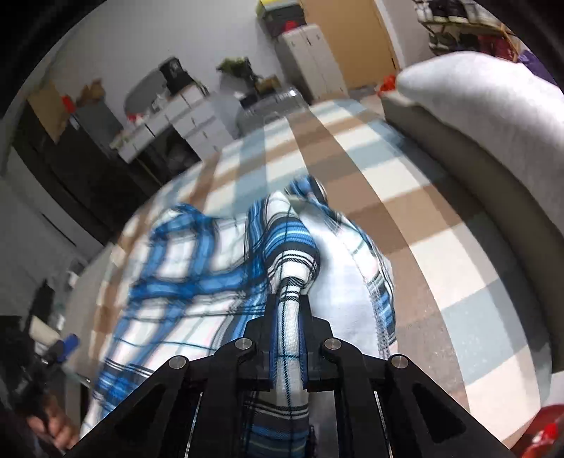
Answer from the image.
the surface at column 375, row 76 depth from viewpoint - 143.1 cm
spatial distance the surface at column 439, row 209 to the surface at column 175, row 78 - 176.0 cm
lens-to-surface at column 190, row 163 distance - 167.4 cm
